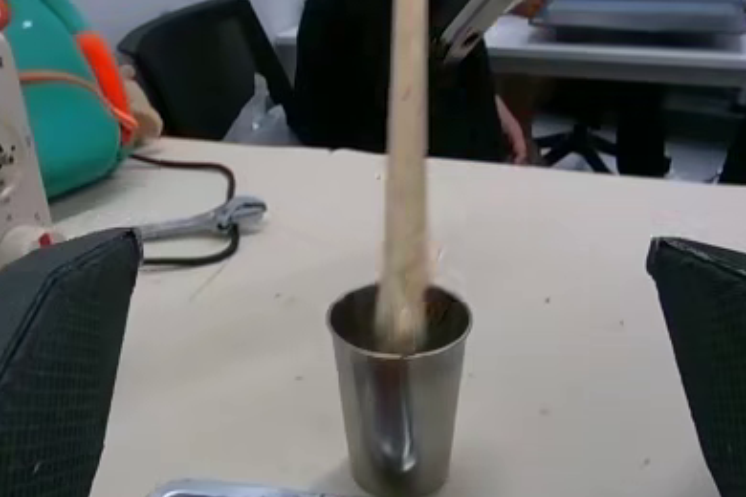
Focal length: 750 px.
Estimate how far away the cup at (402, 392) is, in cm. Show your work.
Real size ≈ 5.1 cm
Opposite edges: (339, 391), (457, 394)
Size in pixels = sqrt((457 - 339)^2 + (394 - 391)^2) = 118 px
Depth = focal length * real size / size in pixels = 750 * 5.1 / 118 = 32.4 cm
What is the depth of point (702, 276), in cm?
9.0
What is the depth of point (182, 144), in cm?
78.8
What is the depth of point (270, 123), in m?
0.988
